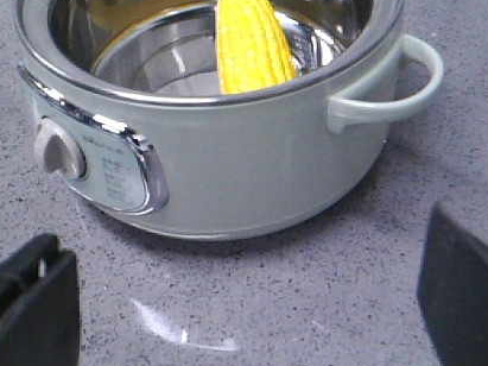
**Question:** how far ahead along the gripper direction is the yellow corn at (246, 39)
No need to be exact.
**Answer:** 28 centimetres more.

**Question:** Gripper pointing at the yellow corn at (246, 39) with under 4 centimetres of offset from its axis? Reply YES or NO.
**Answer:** YES

